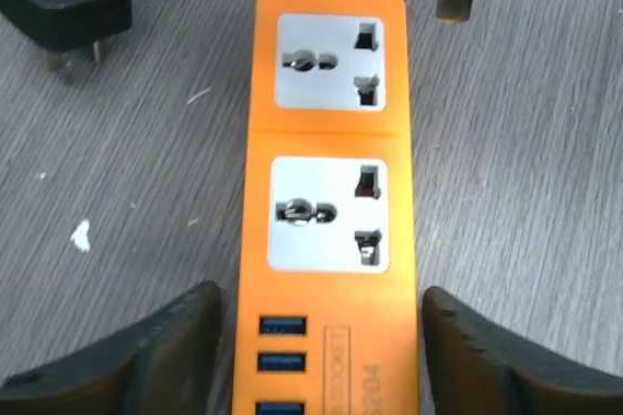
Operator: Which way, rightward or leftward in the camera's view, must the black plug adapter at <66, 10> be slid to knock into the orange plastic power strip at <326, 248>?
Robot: rightward
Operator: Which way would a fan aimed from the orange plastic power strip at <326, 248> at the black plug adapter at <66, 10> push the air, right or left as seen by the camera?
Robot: left
